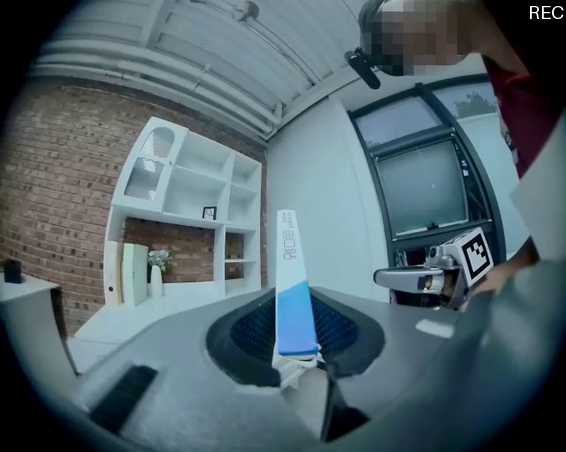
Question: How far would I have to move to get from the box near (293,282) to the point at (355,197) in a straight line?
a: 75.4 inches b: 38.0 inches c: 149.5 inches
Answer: b

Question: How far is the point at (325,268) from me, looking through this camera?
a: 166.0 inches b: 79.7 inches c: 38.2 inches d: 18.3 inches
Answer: c

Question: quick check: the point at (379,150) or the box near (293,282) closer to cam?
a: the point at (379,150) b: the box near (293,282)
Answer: b

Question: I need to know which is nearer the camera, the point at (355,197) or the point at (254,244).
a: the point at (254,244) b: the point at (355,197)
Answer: b

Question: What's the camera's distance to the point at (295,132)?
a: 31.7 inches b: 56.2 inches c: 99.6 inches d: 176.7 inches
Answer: b

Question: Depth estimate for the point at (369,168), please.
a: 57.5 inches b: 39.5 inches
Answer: b

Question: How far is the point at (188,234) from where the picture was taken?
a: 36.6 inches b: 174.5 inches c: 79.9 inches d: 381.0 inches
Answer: a

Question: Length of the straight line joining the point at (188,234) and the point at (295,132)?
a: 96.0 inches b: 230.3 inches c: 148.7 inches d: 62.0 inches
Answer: d

